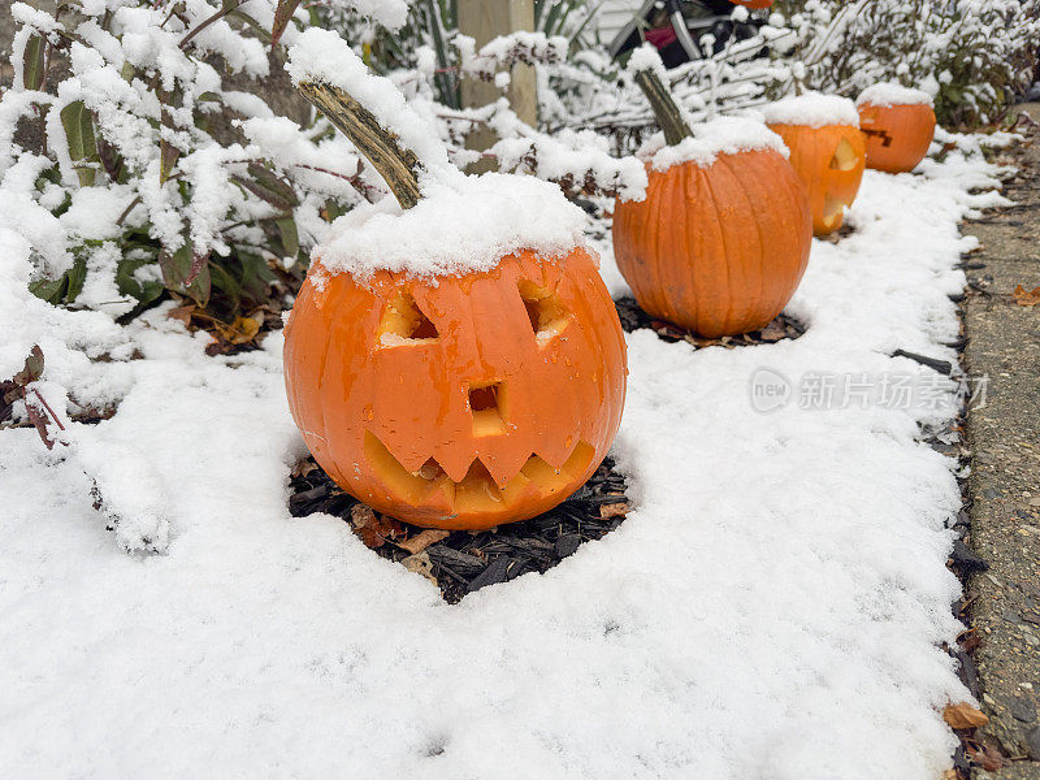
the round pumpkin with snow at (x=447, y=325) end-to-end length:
0.385 m
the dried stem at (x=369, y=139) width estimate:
0.024 m
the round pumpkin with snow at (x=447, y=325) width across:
0.240 m
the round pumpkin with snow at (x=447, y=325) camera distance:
0.592 m
